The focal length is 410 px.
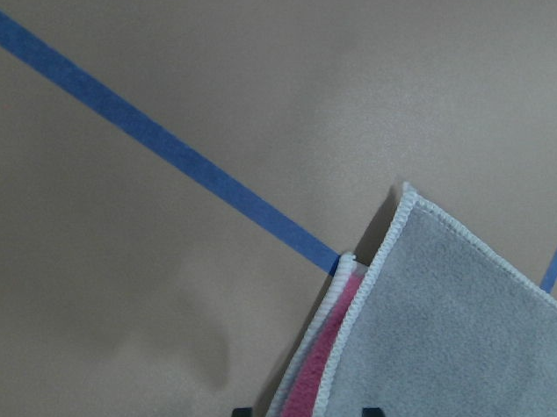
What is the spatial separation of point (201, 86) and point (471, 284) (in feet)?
0.549

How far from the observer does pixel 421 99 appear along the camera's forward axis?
7.96 inches

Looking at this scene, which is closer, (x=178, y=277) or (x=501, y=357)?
(x=178, y=277)

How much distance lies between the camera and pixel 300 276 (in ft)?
0.600

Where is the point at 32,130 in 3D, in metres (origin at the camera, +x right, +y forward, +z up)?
(-0.088, 0.146, 0.028)

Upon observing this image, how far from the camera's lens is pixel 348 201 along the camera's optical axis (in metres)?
0.190

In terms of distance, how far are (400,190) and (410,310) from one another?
0.195 ft

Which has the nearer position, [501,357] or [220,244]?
[220,244]

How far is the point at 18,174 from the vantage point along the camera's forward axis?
0.145 metres

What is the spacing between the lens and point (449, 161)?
0.687 ft

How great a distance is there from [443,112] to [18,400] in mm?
222

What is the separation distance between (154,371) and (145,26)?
0.446 feet

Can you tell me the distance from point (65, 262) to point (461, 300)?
0.187m

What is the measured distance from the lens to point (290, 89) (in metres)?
0.179

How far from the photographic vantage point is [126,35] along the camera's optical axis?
15.6 centimetres

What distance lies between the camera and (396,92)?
0.197 m

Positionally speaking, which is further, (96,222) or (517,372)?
(517,372)

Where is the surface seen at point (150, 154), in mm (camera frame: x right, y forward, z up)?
(-50, 160, 21)

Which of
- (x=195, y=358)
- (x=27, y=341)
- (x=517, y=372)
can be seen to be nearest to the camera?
(x=27, y=341)

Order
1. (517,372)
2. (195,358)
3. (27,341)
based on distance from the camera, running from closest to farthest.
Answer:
1. (27,341)
2. (195,358)
3. (517,372)

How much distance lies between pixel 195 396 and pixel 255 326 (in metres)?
0.037

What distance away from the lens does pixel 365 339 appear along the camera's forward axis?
0.190 meters

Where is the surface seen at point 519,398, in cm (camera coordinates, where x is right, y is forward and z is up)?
(13.5, 22.6, -10.6)
